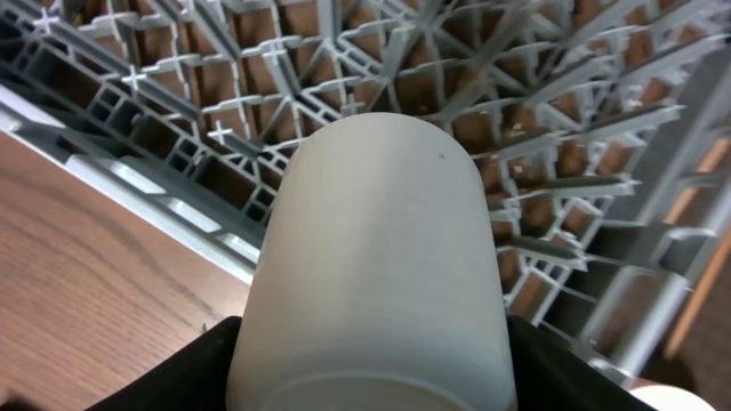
Can you measure the surface at x=360, y=203 to the small white cup located at x=377, y=263? 18 mm
is the small white cup located at x=377, y=263 behind the surface at x=99, y=204 depth-wise
(Y/N) N
Looking at this photo, is the surface at x=645, y=123 or the surface at x=360, y=203 farther from where the picture was taken? the surface at x=645, y=123
How much distance separates the camera from the surface at x=563, y=227? 298 mm
Let me know the depth of the surface at x=280, y=21. 285 mm
Let me know the depth of the surface at x=517, y=113. 296 mm
Quick one: depth of the surface at x=639, y=94? 300 mm
